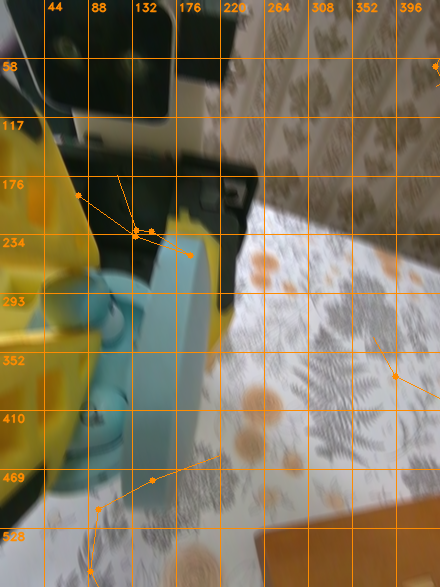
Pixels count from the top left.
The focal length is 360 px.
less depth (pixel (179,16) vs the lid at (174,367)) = the lid at (174,367)
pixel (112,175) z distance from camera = 13.5 centimeters
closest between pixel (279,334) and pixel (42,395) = pixel (42,395)
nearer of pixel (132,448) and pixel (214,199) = pixel (132,448)
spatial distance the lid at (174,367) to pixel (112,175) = 9.3 centimeters
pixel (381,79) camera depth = 50.8 centimeters
